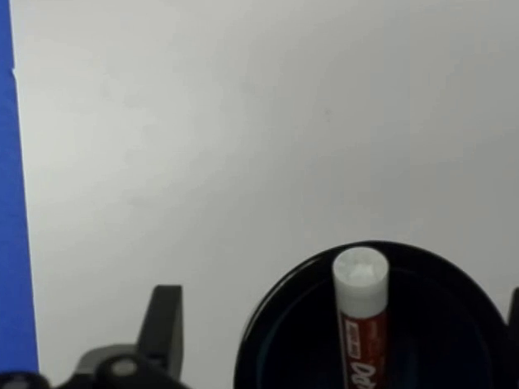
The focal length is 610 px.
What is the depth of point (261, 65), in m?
0.320
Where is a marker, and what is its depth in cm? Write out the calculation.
Location: (361, 337)
Edge pixels: (340, 341), (386, 341)
Size in pixels = 386 - 340 = 46 px
Real size ~ 1.7 cm
Distance from the camera = focal length * real size / size in pixels = 610 * 1.7 / 46 = 22.5 cm
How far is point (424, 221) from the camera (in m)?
0.314
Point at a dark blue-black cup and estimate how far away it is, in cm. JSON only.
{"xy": [445, 268], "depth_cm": 22.3}
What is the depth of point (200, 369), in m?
0.304
